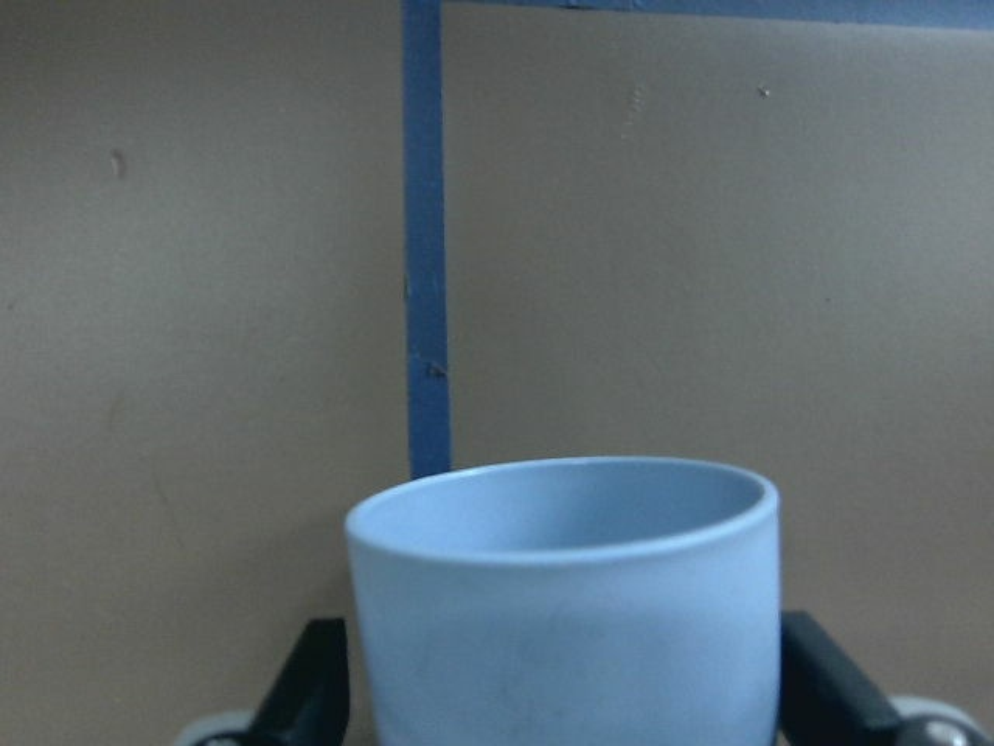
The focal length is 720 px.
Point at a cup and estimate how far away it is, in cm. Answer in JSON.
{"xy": [556, 602], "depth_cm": 11.5}
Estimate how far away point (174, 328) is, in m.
0.17
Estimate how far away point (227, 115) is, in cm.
17.3
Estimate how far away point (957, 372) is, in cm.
19.6
